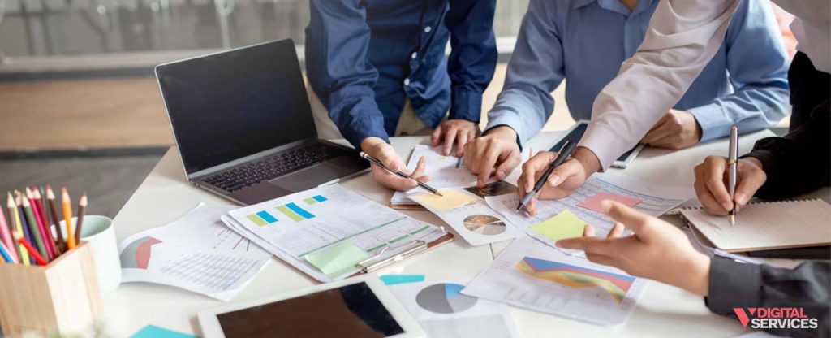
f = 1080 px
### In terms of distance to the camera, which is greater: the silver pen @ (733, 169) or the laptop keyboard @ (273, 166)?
Of the silver pen @ (733, 169) and the laptop keyboard @ (273, 166), the one sitting further away is the laptop keyboard.

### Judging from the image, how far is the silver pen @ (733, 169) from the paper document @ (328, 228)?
The direct distance between the silver pen @ (733, 169) and the paper document @ (328, 228) works out to 58 centimetres.

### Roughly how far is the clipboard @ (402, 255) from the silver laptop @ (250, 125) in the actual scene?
distance from the clipboard @ (402, 255) to the silver laptop @ (250, 125) is roughly 52 centimetres

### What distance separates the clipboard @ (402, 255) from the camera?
The clipboard @ (402, 255) lies at roughly 146 centimetres from the camera.

